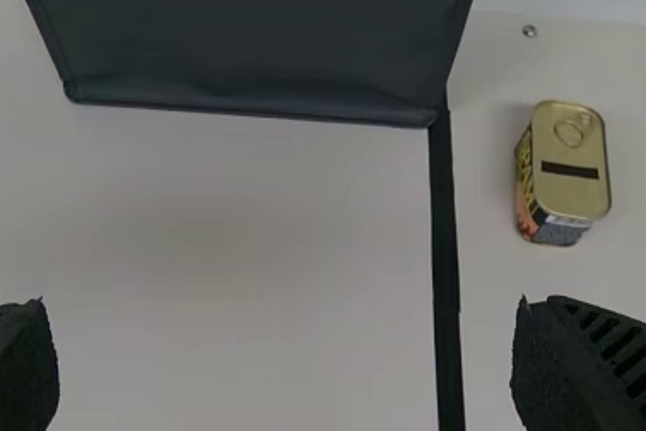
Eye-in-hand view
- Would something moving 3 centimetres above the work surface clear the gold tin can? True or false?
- false
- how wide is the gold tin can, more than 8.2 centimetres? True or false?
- false
